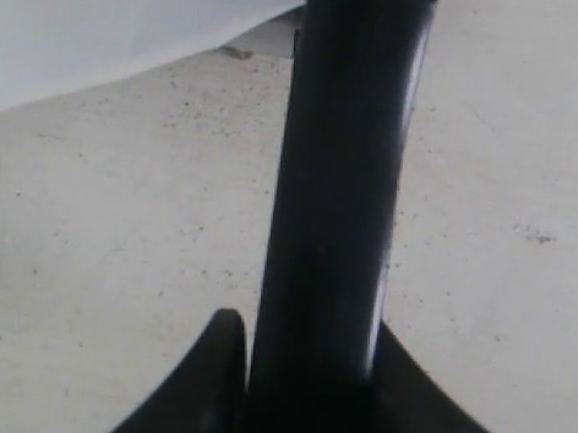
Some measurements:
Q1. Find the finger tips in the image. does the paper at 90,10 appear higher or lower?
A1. Higher

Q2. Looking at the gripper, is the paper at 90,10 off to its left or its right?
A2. Left

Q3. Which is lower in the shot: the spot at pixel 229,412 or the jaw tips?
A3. The spot at pixel 229,412

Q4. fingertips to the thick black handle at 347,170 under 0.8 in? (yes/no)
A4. No

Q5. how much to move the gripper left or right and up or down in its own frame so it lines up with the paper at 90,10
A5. Left: 4.0 cm / up: 6.3 cm

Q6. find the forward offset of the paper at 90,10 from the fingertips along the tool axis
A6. About 2.6 cm

